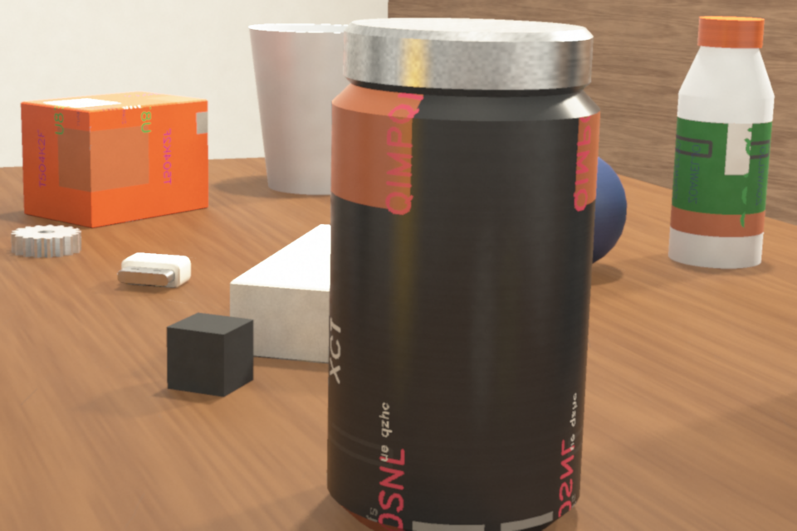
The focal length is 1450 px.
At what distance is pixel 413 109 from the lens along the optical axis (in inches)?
13.34

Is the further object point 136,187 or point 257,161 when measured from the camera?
point 257,161

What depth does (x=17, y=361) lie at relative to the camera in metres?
0.513

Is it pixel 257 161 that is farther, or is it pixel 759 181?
pixel 257 161

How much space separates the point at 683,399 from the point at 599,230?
174 mm

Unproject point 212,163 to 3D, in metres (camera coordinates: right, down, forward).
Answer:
(-0.124, -0.068, 0.970)

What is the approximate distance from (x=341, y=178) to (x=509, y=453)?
0.079m

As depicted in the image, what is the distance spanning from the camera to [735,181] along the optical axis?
68.0 cm

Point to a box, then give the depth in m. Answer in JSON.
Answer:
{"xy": [114, 158], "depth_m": 0.750}

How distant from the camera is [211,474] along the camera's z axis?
0.409 metres

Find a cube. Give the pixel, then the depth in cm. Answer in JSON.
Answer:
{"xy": [210, 354], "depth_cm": 47.7}

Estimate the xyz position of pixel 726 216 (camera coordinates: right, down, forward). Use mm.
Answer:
(154, -23, 684)

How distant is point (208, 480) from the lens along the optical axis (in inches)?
15.93

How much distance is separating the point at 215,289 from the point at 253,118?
4287 millimetres

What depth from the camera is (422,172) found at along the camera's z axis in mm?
339

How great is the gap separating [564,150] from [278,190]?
53.7 centimetres

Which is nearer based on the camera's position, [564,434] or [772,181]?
[564,434]

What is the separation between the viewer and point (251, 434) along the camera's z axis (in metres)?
0.443

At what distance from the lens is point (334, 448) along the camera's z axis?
37.5cm
